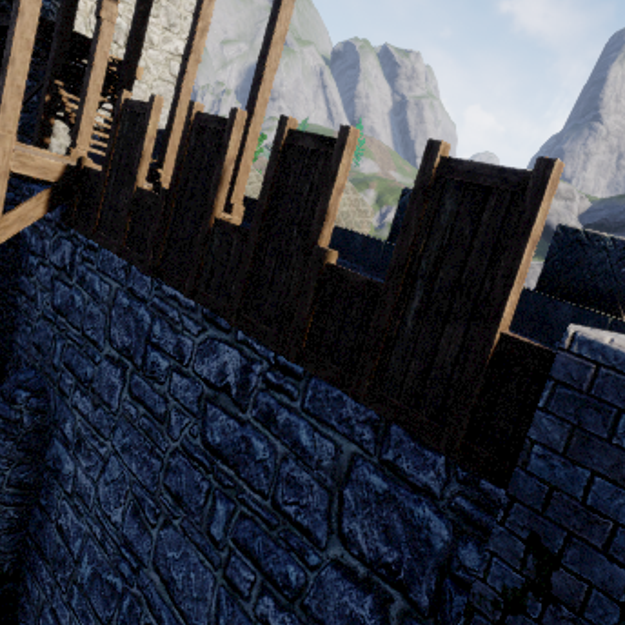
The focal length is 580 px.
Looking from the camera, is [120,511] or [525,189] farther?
[120,511]

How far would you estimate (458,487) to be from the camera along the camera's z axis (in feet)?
13.6

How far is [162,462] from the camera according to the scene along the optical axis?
23.9ft

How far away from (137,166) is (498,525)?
6854 millimetres

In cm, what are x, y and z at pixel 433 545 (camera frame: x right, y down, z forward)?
(93, 176, 425)

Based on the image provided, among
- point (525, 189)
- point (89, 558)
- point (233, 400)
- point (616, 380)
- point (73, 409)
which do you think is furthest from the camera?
point (73, 409)

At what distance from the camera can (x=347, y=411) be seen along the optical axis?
506cm

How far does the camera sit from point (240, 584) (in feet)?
19.5

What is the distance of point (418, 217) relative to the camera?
457cm

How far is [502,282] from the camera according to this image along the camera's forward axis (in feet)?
12.9

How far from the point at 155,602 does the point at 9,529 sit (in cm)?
415

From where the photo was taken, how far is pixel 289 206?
589cm

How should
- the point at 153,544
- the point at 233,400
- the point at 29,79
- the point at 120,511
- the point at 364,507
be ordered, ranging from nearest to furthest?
the point at 364,507 → the point at 233,400 → the point at 153,544 → the point at 120,511 → the point at 29,79

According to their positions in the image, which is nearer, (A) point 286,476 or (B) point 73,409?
(A) point 286,476

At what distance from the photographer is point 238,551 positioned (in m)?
6.01

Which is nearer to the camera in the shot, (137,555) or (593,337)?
(593,337)

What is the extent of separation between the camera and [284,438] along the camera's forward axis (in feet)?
18.6

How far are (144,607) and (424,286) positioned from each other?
5485mm

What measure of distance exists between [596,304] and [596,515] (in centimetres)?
487

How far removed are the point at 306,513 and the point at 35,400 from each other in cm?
645

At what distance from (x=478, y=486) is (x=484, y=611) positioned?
2.86 ft

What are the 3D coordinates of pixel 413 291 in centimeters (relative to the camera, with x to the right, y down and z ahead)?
(83, -17, 459)

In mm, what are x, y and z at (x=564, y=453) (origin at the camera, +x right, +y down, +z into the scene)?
(1430, 798, 3094)
